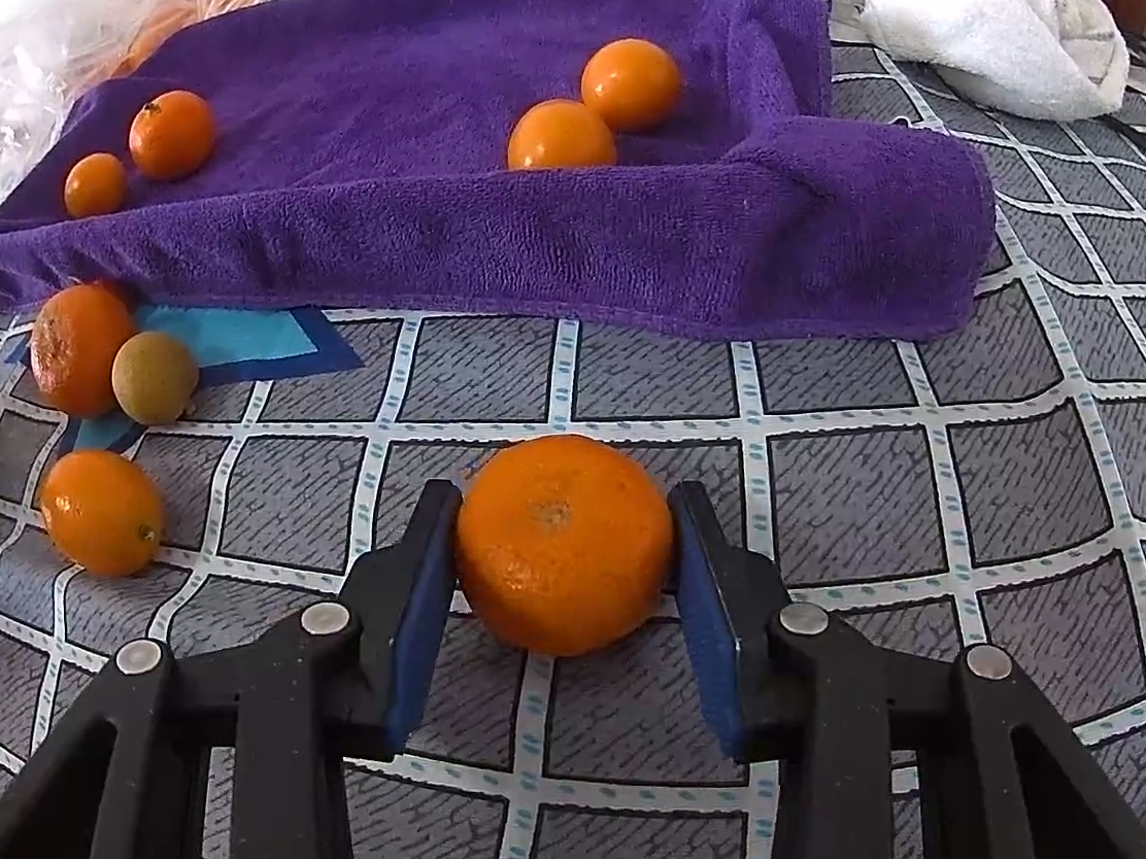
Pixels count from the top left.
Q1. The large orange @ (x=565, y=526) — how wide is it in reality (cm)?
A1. around 3.6 centimetres

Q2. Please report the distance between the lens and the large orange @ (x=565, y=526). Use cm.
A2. around 9.7 centimetres

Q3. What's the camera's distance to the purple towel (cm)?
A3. around 25.6 centimetres

